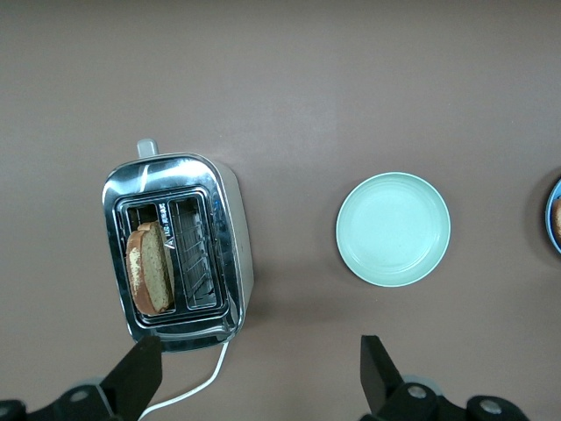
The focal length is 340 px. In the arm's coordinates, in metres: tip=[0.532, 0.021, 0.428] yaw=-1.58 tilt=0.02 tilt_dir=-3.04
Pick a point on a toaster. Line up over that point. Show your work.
Toaster: pixel (186, 192)
Where the gripper would land: (277, 222)
Gap right in the image ~ -0.106 m
Gap up in the image ~ 0.064 m
Image right, in the arm's axes = (cos(yaw), sin(yaw)) = (cos(-1.58), sin(-1.58)) = (-0.009, -1.000)
Image up, in the arm's axes = (-sin(yaw), cos(yaw)) = (1.000, -0.009)
Move = gap right * image right + gap up * image up = -0.106 * (-0.009, -1.000) + 0.064 * (1.000, -0.009) = (0.065, 0.105) m
Goal = tip + move = (0.532, 0.021) + (0.065, 0.105) = (0.597, 0.126) m
Length of the move = sqrt(0.065**2 + 0.105**2) = 0.123 m
Lined up before the move (within 0.02 m)? 0.123 >= 0.02, so no
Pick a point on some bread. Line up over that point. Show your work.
Bread: pixel (149, 259)
Where the gripper would land: (277, 222)
Gap right in the image ~ -0.145 m
Gap up in the image ~ -0.011 m
Image right, in the arm's axes = (cos(yaw), sin(yaw)) = (cos(-1.58), sin(-1.58)) = (-0.009, -1.000)
Image up, in the arm's axes = (-sin(yaw), cos(yaw)) = (1.000, -0.009)
Move = gap right * image right + gap up * image up = -0.145 * (-0.009, -1.000) + (-0.011) * (1.000, -0.009) = (-0.010, 0.145) m
Goal = tip + move = (0.532, 0.021) + (-0.010, 0.145) = (0.522, 0.166) m
Length of the move = sqrt((-0.010)**2 + 0.145**2) = 0.145 m
Lined up before the move (within 0.02 m)? 0.145 >= 0.02, so no
